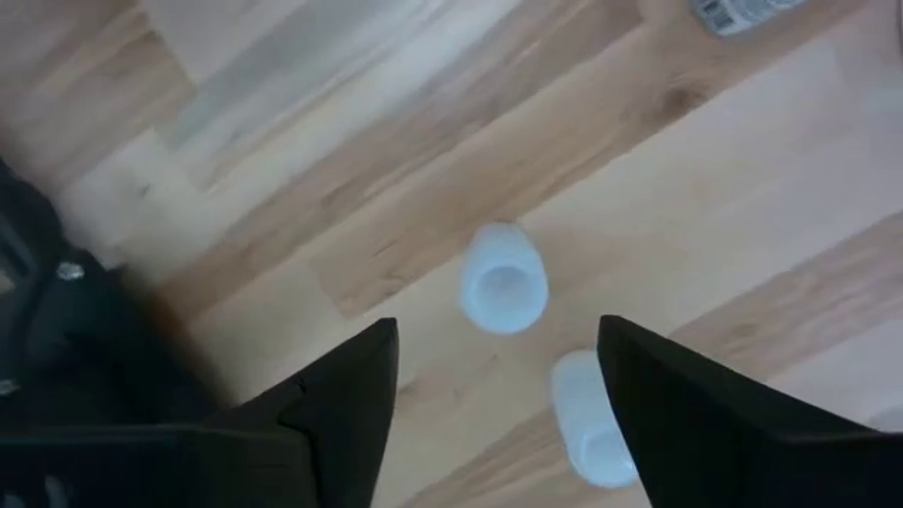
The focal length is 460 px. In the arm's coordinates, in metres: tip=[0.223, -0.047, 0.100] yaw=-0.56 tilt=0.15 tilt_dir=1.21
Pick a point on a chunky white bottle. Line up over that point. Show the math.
Chunky white bottle: at (502, 298)
Going straight down, the gripper lands at: (490, 285)
Error right in the image ≈ 0.005 m
Error up in the image ≈ -0.005 m
Image right, in the arm's axes = (cos(yaw), sin(yaw)) = (cos(-0.56), sin(-0.56)) = (0.847, -0.531)
Image up, in the arm's axes = (-sin(yaw), cos(yaw)) = (0.531, 0.847)
Move = error right × image right + error up × image up = 0.005 × (0.847, -0.531) + (-0.005) × (0.531, 0.847) = (0.002, -0.007) m
New position = tip + move = (0.223, -0.047) + (0.002, -0.007) = (0.225, -0.054) m
Length of the move = √(0.002² + (-0.007)²) = 0.007 m
Lined up to begin with (within 0.02 m)? 0.007 < 0.02, so yes
